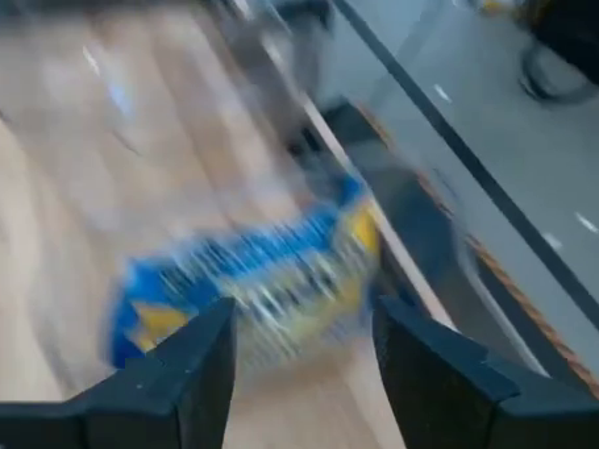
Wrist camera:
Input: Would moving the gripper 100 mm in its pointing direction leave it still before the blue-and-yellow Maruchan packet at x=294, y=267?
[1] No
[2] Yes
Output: 1
